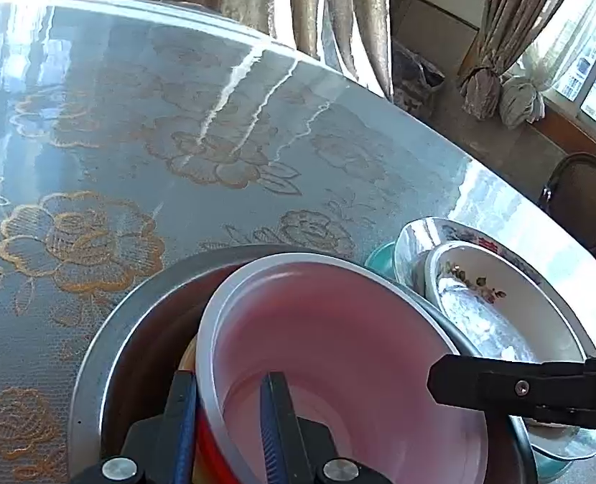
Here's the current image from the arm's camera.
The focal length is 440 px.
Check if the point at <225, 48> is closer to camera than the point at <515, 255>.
No.
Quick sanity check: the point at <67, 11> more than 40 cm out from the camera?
Yes.
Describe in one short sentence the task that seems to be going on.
A gripper seems to be handling a stack of bowls on a table.
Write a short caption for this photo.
Gripper over nested bowls on a table
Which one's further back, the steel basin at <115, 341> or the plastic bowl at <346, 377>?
The plastic bowl.
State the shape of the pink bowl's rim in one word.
Round
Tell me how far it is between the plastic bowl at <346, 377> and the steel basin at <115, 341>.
10.4 cm.
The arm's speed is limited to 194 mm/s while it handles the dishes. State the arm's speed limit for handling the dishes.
194 mm/s
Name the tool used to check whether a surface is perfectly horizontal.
A spirit level
